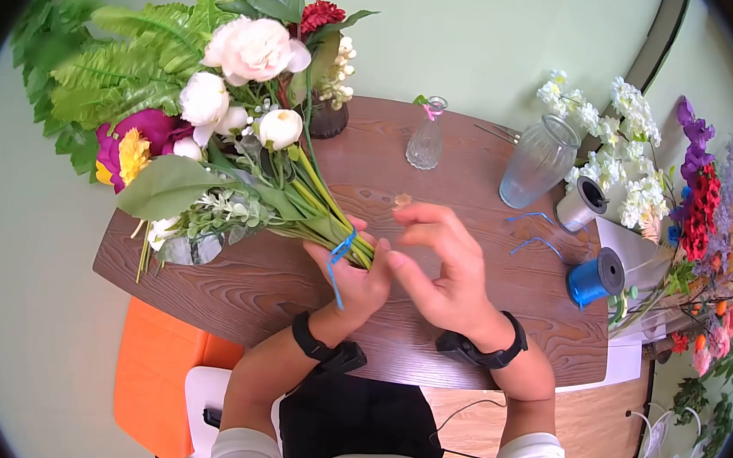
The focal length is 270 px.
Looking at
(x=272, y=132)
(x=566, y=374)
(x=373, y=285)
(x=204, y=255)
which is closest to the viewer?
(x=272, y=132)

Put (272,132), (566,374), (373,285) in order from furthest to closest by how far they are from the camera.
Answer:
(566,374), (373,285), (272,132)

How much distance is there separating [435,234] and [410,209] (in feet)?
0.13

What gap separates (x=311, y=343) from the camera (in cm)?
29.4

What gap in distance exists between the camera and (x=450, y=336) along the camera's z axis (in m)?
0.28

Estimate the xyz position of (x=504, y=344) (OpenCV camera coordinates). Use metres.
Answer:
(0.144, 0.119, 0.234)

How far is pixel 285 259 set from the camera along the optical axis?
1.345 ft

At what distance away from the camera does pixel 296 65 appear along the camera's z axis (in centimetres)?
12.3

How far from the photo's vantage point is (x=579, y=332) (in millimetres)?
356

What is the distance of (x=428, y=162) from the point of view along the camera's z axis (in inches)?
19.27

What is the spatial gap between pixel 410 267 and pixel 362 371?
212mm

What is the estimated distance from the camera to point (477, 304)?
0.20 meters

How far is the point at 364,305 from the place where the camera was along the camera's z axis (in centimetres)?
28.1

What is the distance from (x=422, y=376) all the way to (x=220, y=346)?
650 millimetres

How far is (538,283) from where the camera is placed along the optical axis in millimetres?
403

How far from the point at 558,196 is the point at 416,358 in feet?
1.54

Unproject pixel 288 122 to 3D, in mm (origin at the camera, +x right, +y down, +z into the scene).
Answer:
(-46, -63, 145)

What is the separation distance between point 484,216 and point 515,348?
28.3 centimetres

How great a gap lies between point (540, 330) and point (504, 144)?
415mm

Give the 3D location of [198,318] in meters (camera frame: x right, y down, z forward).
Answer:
(-0.279, 0.146, 0.361)

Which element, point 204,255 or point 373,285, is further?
point 373,285
